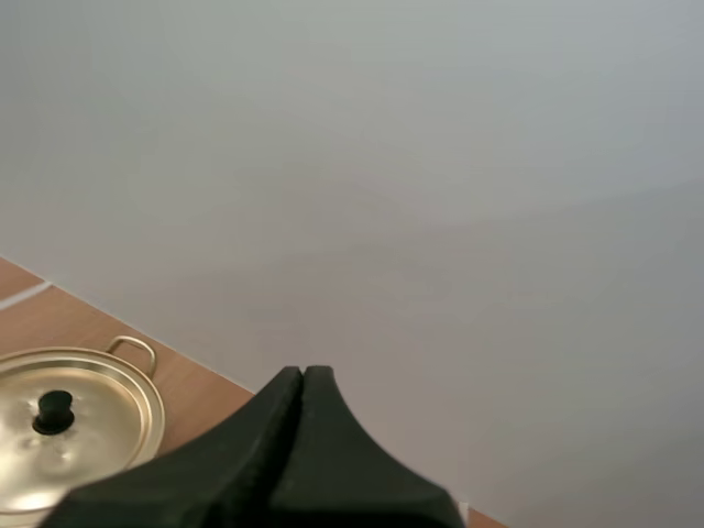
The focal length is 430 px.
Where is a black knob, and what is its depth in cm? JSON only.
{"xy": [54, 410], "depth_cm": 32.6}
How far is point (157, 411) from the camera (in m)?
0.388
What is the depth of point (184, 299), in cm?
52.5
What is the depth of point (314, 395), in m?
0.098
